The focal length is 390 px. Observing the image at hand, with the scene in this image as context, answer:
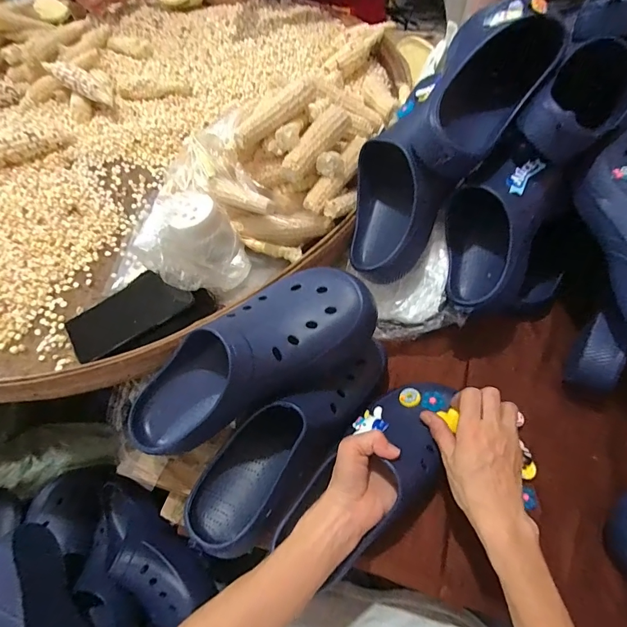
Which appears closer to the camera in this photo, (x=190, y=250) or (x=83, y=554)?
(x=190, y=250)

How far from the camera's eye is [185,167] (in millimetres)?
670

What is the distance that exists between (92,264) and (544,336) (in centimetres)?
70.5

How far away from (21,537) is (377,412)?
0.593 metres

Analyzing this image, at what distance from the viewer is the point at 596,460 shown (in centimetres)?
45.9

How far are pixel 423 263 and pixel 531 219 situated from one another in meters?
0.139

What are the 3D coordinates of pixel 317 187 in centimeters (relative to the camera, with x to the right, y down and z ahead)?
(0.6, -17.5, 54.3)

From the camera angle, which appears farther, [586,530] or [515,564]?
[586,530]

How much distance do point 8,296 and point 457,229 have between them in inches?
26.87

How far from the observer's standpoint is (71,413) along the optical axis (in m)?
1.105

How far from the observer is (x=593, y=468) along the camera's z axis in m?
0.455

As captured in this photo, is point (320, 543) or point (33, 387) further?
point (33, 387)

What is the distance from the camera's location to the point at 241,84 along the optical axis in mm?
860

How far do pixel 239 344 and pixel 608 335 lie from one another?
42.3cm

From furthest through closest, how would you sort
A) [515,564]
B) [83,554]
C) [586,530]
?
[83,554] → [586,530] → [515,564]

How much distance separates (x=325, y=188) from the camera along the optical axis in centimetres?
53.8

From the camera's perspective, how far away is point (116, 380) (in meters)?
0.482

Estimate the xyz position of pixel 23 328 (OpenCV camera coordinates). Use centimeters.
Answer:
(-43.8, 2.3, 59.3)

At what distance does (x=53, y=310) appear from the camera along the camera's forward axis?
1.996 feet

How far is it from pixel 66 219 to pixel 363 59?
0.676m

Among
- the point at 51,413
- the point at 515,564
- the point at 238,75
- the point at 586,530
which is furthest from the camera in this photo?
the point at 51,413

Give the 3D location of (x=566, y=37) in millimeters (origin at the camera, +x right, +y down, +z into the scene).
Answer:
(274, -299, 426)

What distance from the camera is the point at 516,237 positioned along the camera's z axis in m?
0.463
